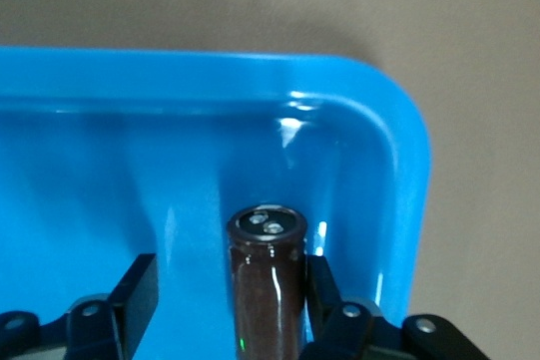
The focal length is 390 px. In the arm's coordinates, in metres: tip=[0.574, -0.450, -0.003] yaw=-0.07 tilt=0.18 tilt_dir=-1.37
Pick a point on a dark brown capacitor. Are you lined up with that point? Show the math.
Dark brown capacitor: pixel (266, 293)
Going straight down, the gripper lands at: (230, 287)
Gap right in the image ≈ 0.014 m
Gap up in the image ≈ 0.016 m
Image right, in the arm's axes = (cos(yaw), sin(yaw)) = (cos(-0.07), sin(-0.07)) = (0.998, -0.070)
Image up, in the arm's axes = (-sin(yaw), cos(yaw)) = (0.070, 0.998)
Move = gap right * image right + gap up * image up = 0.014 * (0.998, -0.070) + 0.016 * (0.070, 0.998) = (0.015, 0.015) m
New position = tip + move = (0.574, -0.450) + (0.015, 0.015) = (0.589, -0.435) m
Length of the move = sqrt(0.015^2 + 0.015^2) = 0.021 m
Lined up (within 0.02 m)? 0.021 >= 0.02, so no
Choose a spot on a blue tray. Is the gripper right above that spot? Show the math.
Blue tray: pixel (83, 148)
Going straight down, the gripper lands at: (230, 287)
Gap right in the image ≈ -0.054 m
Gap up in the image ≈ 0.063 m
Image right, in the arm's axes = (cos(yaw), sin(yaw)) = (cos(-0.07), sin(-0.07)) = (0.998, -0.070)
Image up, in the arm's axes = (-sin(yaw), cos(yaw)) = (0.070, 0.998)
Move = gap right * image right + gap up * image up = -0.054 * (0.998, -0.070) + 0.063 * (0.070, 0.998) = (-0.049, 0.067) m
New position = tip + move = (0.574, -0.450) + (-0.049, 0.067) = (0.525, -0.383) m
Length of the move = sqrt((-0.049)^2 + 0.067^2) = 0.083 m
Lined up (within 0.02 m)? 0.083 >= 0.02, so no
